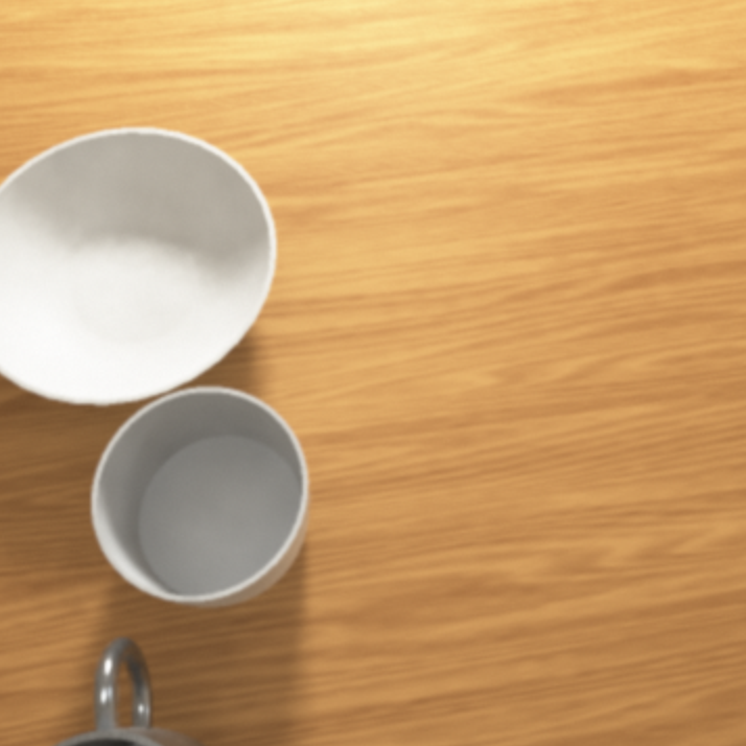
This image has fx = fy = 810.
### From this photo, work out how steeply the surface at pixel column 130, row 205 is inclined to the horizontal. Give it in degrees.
33

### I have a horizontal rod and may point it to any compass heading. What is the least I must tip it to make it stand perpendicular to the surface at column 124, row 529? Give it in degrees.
5

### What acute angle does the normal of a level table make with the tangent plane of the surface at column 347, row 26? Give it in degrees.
90

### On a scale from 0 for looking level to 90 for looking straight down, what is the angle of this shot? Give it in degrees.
69

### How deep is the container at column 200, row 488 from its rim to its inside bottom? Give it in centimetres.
6.6

